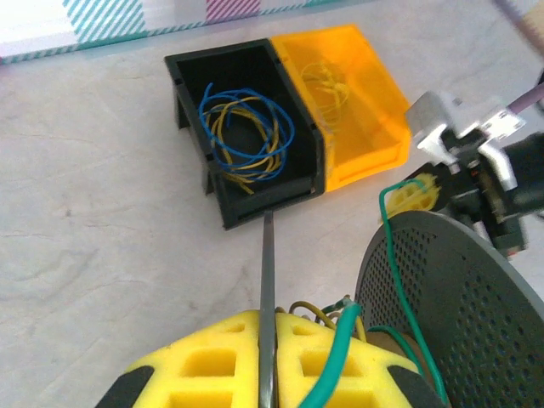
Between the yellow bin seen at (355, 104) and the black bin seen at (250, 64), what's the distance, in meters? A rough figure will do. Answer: 0.15 meters.
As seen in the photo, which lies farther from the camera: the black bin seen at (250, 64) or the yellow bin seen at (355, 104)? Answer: The yellow bin.
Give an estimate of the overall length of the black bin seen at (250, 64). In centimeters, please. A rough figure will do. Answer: 18 centimeters.
